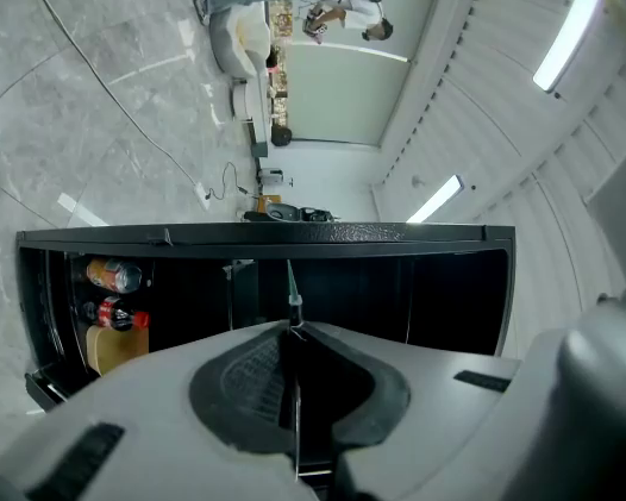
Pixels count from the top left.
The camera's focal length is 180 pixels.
> When you look at this picture and think about how far things are from the camera, which would you say is nearer, the point at 312,161 or the point at 289,106?
That's the point at 289,106.
> Of the point at 221,176 and the point at 258,142, which lies nearer to the camera?
the point at 221,176
> Give me the depth of the point at 296,110.
2.49 m or so.
> distance camera the point at 439,182
Approximately 2.30 m.
